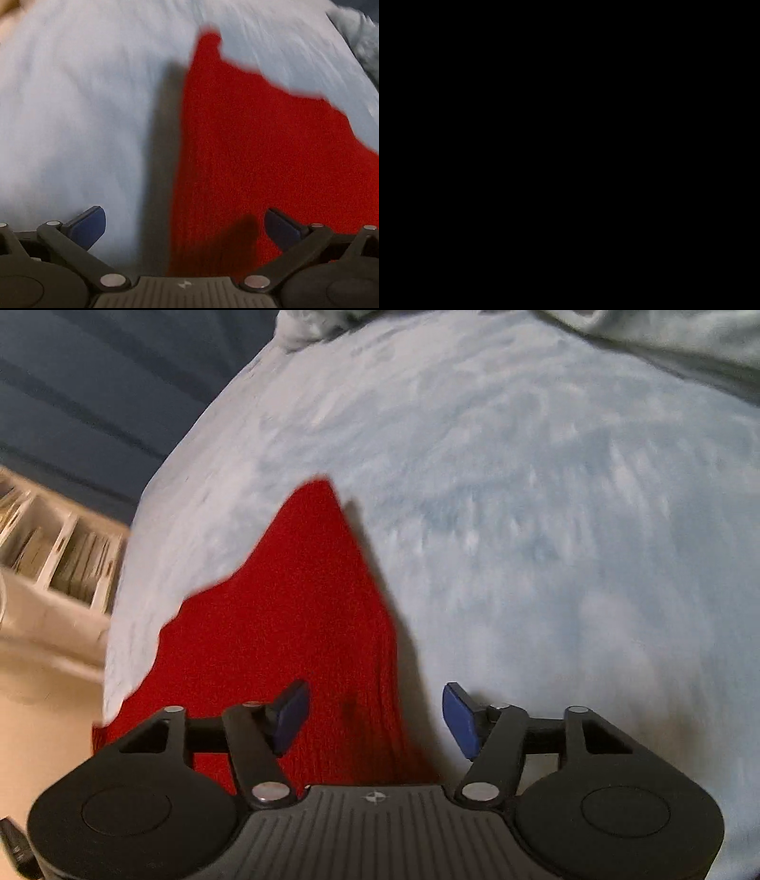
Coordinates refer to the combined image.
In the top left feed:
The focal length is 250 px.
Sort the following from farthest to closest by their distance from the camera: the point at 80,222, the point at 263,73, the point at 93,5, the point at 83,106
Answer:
the point at 263,73
the point at 93,5
the point at 83,106
the point at 80,222

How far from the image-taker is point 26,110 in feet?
0.578

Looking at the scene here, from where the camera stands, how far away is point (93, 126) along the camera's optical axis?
0.198 metres

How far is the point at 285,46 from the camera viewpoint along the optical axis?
1.408ft

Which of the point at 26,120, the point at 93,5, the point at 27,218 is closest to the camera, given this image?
the point at 27,218

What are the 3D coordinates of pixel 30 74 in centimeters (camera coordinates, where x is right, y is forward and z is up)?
(-15.4, 19.0, 7.7)

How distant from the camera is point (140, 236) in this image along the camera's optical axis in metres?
0.178

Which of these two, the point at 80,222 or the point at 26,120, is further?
the point at 26,120

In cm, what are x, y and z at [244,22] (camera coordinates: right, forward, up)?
(10.3, 39.8, 24.4)

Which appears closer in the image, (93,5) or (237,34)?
(93,5)

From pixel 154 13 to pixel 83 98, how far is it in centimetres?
17.5

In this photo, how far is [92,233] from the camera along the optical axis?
0.385 ft

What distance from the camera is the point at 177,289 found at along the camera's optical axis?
0.191ft

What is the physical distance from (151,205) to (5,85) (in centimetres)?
17.9

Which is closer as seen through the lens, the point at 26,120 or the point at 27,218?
the point at 27,218

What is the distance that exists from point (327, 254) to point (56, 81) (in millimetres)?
243

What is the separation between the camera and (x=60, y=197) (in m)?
0.163

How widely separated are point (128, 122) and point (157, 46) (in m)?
0.115

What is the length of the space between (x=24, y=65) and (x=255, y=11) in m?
0.455

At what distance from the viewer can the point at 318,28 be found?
62.1 centimetres

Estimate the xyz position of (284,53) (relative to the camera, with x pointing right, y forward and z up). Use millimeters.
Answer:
(182, 413, 190)

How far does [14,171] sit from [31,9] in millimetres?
219

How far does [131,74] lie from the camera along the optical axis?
236 millimetres
